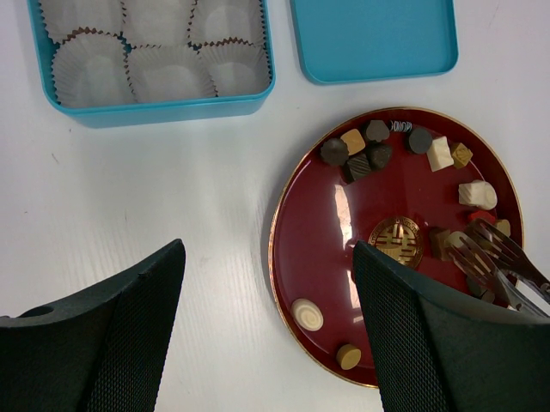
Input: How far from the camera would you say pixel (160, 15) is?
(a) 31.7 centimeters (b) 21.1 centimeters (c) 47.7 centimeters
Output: a
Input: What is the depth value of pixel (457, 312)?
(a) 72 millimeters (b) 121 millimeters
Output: a
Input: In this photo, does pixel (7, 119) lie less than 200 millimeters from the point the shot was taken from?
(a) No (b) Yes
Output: a
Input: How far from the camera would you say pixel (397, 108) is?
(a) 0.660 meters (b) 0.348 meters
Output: b
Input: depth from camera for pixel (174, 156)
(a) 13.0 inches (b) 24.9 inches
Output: a
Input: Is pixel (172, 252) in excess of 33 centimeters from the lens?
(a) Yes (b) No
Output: b
